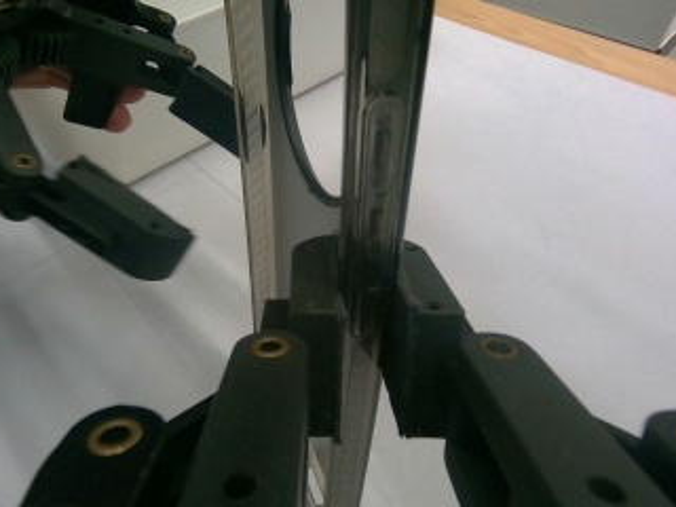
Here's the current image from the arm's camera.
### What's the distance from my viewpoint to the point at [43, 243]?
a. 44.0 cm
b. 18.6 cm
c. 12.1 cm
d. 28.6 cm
d

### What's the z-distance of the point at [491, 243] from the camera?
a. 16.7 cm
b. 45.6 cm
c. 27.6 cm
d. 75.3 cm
c

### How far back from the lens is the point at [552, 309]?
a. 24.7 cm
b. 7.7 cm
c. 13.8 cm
a

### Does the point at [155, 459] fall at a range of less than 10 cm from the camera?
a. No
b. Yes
b

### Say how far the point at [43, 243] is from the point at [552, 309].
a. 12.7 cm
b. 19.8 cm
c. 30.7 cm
c

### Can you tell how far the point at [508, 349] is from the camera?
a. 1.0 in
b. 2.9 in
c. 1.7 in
b

